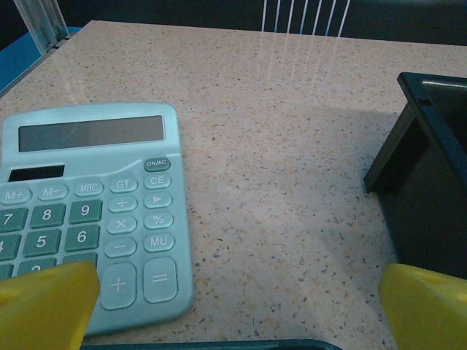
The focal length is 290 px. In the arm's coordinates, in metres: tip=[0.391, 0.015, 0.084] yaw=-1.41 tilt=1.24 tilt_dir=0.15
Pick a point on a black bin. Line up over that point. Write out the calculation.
Black bin: at (417, 173)
Going straight down, the gripper lands at: (230, 339)
Offset right in the image ≈ 0.104 m
Offset up in the image ≈ 0.075 m
Image right, in the arm's axes = (cos(yaw), sin(yaw)) = (cos(-1.41), sin(-1.41)) = (0.160, -0.987)
Image up, in the arm's axes = (-sin(yaw), cos(yaw)) = (0.987, 0.160)
Move = offset right * image right + offset up * image up = 0.104 * (0.160, -0.987) + 0.075 * (0.987, 0.160) = (0.091, -0.091) m
New position = tip + move = (0.391, 0.015) + (0.091, -0.091) = (0.482, -0.076) m
Distance to move = sqrt(0.091^2 + (-0.091)^2) = 0.129 m
Lined up already (within 0.02 m)? 0.129 >= 0.02, so no
